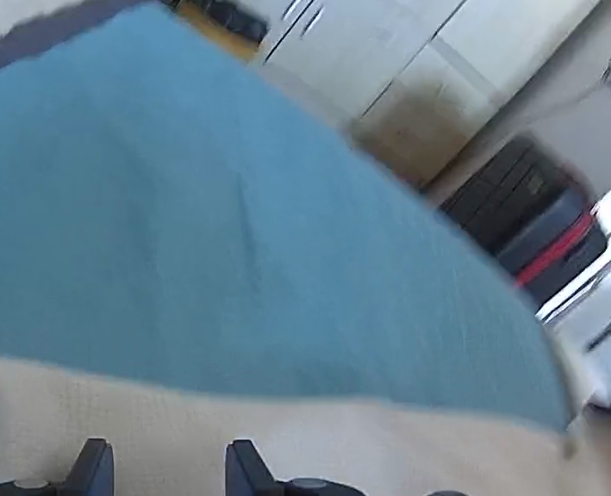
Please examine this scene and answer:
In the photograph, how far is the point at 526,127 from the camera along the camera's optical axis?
6.047 ft

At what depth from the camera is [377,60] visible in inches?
72.01

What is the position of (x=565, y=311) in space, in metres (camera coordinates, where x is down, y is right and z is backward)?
(0.250, 1.169, -2.695)

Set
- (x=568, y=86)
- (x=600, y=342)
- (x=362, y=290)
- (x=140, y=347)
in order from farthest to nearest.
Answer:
(x=600, y=342), (x=568, y=86), (x=362, y=290), (x=140, y=347)

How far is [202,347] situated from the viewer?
10.09 inches

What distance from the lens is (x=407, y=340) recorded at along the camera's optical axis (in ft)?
1.265

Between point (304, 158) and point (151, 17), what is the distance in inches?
7.09

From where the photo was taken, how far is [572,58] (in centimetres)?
180.6

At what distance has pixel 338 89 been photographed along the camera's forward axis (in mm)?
1867

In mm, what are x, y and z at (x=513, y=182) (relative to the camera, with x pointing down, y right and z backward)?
(-150, 470, -1393)

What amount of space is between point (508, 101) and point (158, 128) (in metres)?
1.788

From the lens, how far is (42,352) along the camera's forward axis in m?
0.194

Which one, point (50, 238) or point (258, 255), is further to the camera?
point (258, 255)

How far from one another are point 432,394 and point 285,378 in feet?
0.387

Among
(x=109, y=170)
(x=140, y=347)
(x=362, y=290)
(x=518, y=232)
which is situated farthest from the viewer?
(x=518, y=232)

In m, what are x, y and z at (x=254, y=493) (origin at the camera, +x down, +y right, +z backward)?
(0.042, -0.008, -0.105)

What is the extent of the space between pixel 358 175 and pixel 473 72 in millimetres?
1497

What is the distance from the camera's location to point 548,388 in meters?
0.509

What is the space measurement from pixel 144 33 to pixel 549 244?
1.046 m

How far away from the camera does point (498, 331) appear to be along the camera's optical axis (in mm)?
511

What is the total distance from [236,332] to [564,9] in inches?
74.91

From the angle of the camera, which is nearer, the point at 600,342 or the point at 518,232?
the point at 518,232

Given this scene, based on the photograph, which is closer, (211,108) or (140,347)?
(140,347)
